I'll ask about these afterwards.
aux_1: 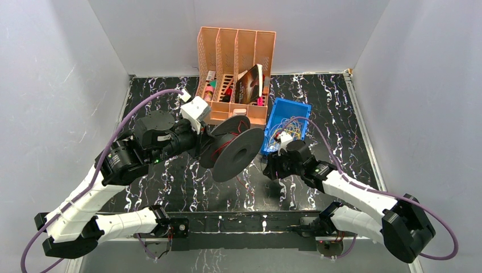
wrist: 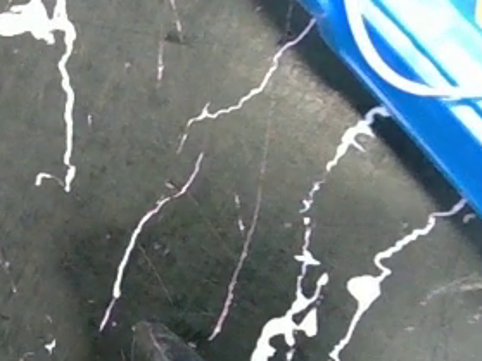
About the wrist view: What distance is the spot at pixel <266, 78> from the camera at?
Looks like 0.195 metres.
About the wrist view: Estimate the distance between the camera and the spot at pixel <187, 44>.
Roughly 0.197 metres from the viewpoint.
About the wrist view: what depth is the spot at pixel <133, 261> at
Close to 0.198 metres.
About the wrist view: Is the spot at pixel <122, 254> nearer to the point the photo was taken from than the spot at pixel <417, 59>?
no
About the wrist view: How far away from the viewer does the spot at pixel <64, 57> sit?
0.201 metres or so.
